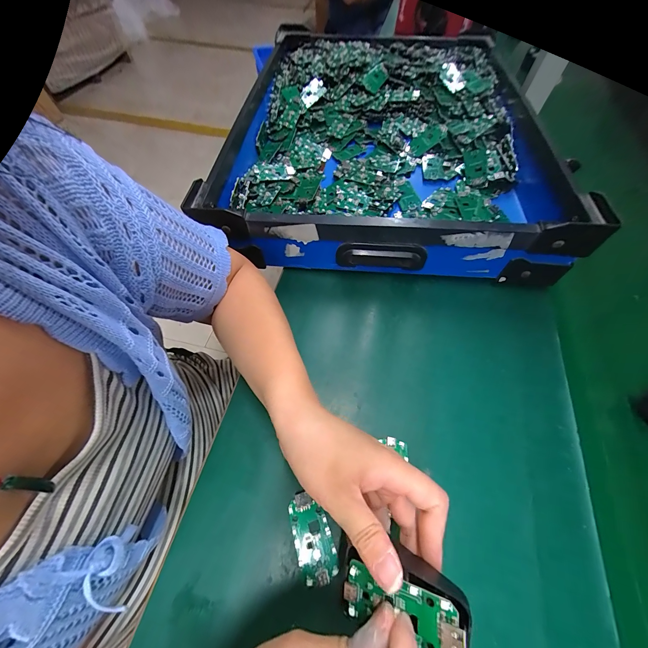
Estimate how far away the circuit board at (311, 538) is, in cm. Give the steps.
Edges: (302, 490), (320, 587)
True span ≈ 8.2 cm
Apparent span = √((320 - 302)² + (587 - 490)²) = 99 px
Focal length ≈ 280 px
Depth = focal length × true span / apparent span = 280 × 8.2 / 99 = 23.2 cm
